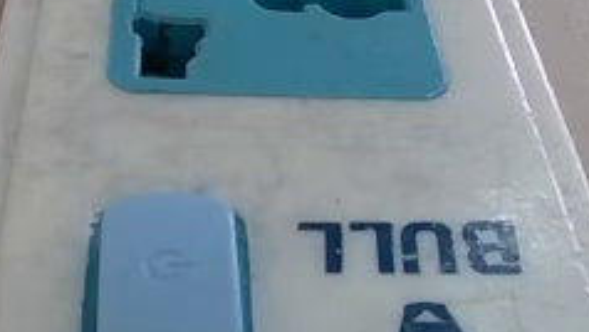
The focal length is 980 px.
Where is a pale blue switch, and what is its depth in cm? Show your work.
Pixel: (171, 261)
Edges: (95, 297), (243, 297)
Apparent span = 243 - 95 = 148 px
Actual span ≈ 1.1 cm
Depth = focal length × actual span / apparent span = 980 × 1.1 / 148 = 7.3 cm
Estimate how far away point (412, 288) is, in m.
0.077
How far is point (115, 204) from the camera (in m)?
0.079
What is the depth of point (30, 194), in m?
0.084
